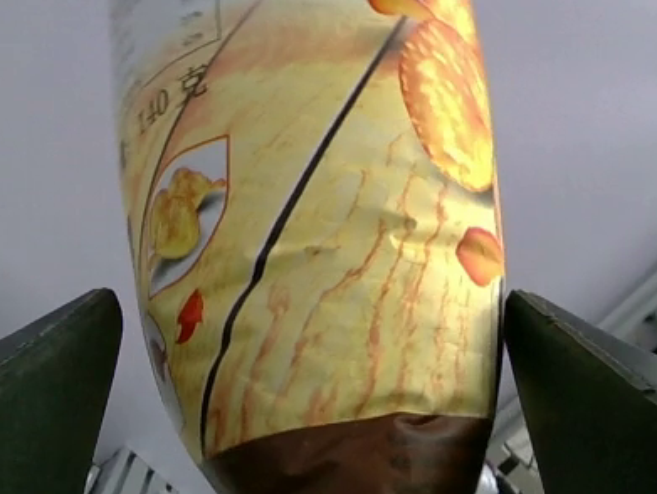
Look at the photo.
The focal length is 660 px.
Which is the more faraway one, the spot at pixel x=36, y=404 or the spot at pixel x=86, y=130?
The spot at pixel x=86, y=130 is the more distant one.
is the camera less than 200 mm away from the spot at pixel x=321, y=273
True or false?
True.
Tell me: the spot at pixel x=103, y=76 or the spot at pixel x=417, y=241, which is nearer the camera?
That's the spot at pixel x=417, y=241.
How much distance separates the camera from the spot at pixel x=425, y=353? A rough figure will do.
Approximately 116 mm.
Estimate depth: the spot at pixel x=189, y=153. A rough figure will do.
About 128 mm from the camera.
